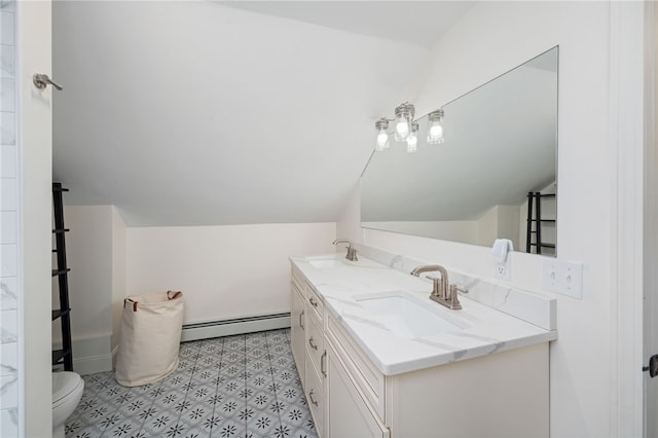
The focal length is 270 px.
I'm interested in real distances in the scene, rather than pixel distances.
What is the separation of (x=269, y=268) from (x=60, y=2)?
2.30 metres

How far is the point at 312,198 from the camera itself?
2.54 m

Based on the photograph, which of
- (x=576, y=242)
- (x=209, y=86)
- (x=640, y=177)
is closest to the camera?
(x=640, y=177)

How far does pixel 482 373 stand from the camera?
2.78 ft

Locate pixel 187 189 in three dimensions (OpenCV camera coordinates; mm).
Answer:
(-1139, -236, 2164)

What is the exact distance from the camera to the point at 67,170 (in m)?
1.82

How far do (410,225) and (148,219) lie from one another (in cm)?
224

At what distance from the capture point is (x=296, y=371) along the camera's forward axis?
83.3 inches

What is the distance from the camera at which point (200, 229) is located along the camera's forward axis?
2.63m

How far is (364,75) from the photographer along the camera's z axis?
1654 mm

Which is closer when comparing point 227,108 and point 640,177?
point 640,177

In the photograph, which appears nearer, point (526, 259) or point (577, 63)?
point (577, 63)

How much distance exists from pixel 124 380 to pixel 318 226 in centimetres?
203

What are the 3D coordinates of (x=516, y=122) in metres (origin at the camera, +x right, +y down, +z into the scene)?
(0.80, -0.41, 1.14)

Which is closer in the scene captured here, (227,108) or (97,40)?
(97,40)

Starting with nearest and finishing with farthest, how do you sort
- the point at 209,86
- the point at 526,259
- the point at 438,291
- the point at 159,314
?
the point at 526,259, the point at 438,291, the point at 209,86, the point at 159,314

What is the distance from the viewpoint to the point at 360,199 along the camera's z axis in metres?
2.41

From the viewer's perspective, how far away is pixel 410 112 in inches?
66.3

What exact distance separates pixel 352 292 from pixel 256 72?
1324mm

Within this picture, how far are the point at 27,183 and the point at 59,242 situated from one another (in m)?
1.16

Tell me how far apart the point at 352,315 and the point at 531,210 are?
825 mm

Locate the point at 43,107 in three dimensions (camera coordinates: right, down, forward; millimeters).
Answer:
(-1091, -426, 1026)

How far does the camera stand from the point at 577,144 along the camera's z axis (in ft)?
2.92
